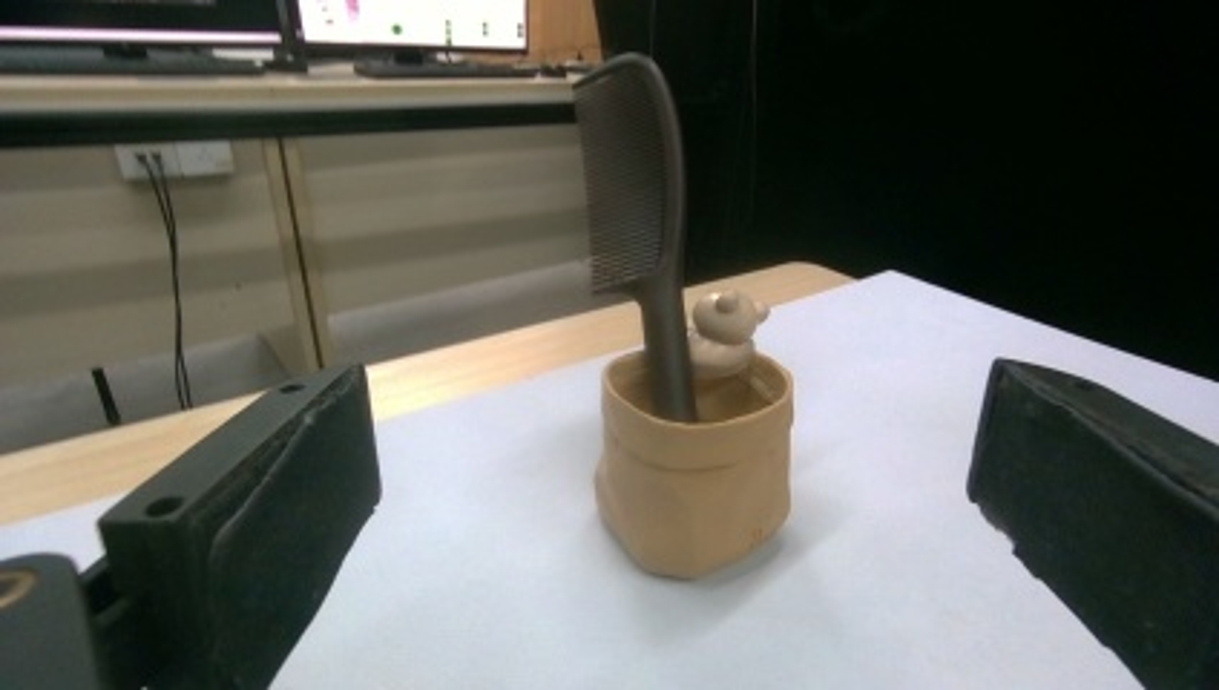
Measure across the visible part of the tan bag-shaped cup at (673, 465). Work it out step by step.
Physical size ~ 7.6 cm
Opposite edges: (599, 465), (789, 465)
Size in the image = 789 - 599 = 190 px
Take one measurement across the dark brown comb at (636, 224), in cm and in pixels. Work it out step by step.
Physical size ~ 15.0 cm
Opposite edges: (621, 56), (653, 403)
Size in the image = sqrt((653 - 621)**2 + (403 - 56)**2) = 348 px
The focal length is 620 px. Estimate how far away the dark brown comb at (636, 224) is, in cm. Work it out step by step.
Distance from the camera = focal length * physical size / size in the image = 620 * 15.0 / 348 = 26.7 cm
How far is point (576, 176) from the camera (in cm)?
159.8
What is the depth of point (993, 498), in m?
0.09
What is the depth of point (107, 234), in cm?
106.6
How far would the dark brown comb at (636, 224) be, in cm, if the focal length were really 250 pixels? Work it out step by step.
Distance from the camera = focal length * physical size / size in the image = 250 * 15.0 / 348 = 10.8 cm
